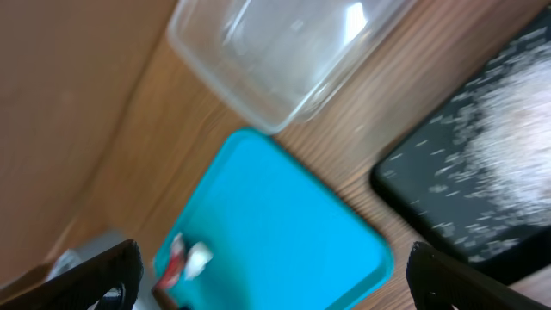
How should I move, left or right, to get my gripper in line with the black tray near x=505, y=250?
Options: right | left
right
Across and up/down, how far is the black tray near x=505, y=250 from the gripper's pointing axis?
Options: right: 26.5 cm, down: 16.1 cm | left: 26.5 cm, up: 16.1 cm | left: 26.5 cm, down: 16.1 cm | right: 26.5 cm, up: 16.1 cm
right: 26.5 cm, down: 16.1 cm
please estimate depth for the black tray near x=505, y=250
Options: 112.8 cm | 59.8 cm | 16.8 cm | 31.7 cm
31.7 cm
